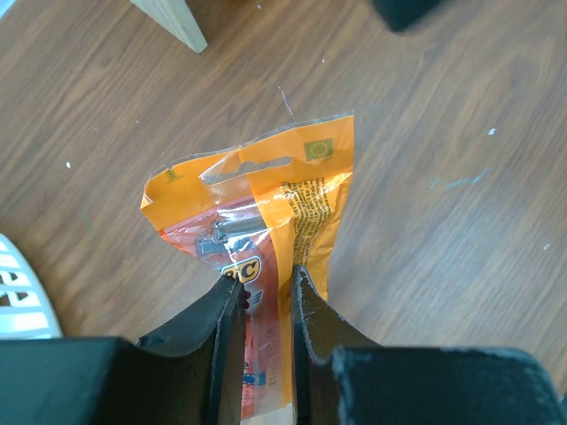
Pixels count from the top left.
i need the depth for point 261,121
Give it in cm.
Its depth is about 34.6 centimeters.

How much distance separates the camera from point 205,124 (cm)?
35.3 centimeters, roughly.

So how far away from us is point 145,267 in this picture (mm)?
Around 335 millimeters.

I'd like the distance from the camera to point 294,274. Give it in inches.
Roughly 5.1 inches from the viewpoint.

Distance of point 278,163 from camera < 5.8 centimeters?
no

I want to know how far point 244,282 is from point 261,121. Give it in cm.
Roughly 25.3 centimeters in a straight line.

